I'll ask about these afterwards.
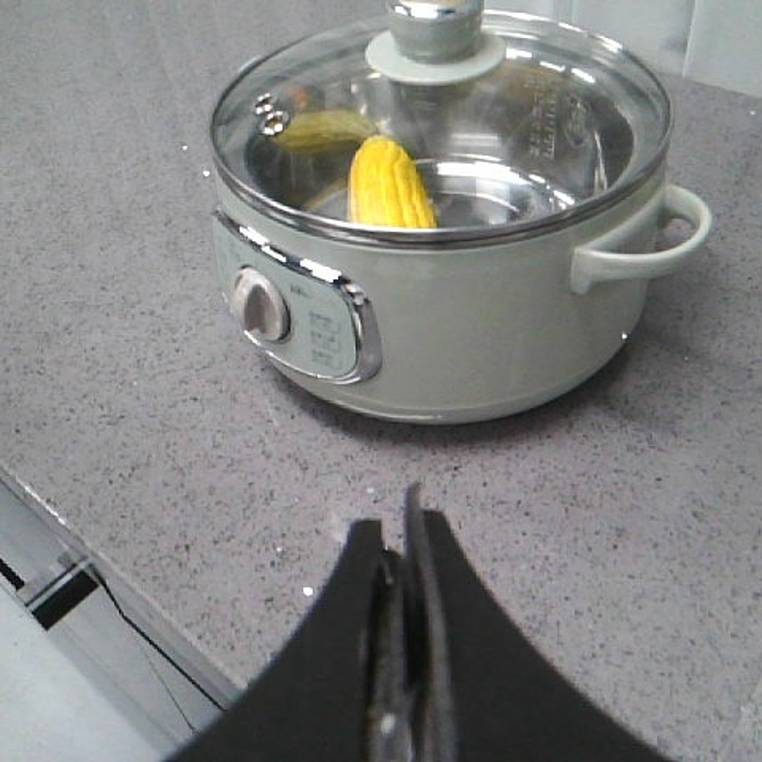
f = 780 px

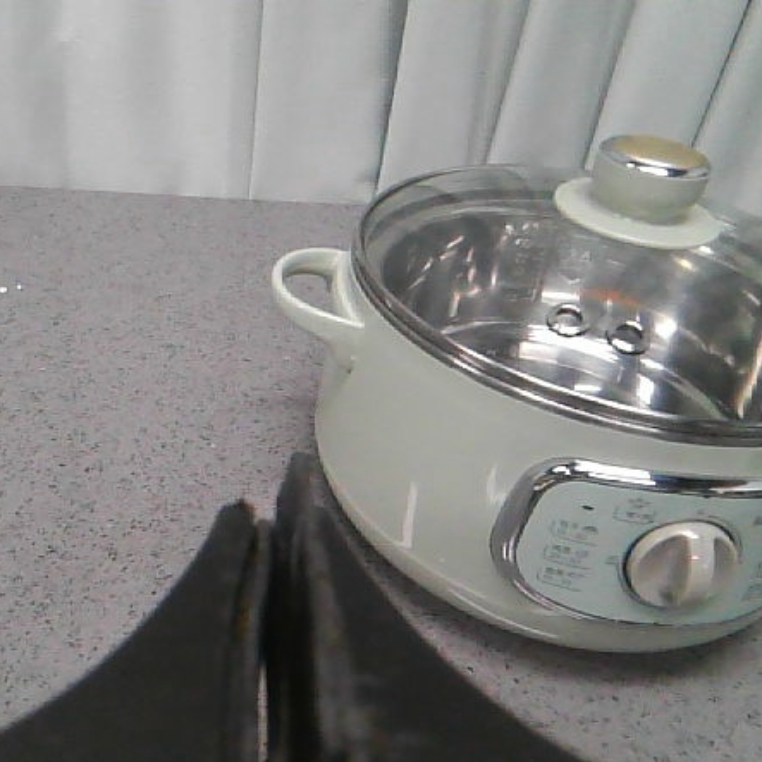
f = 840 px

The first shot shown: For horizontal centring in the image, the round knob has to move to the right.
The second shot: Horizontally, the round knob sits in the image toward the right.
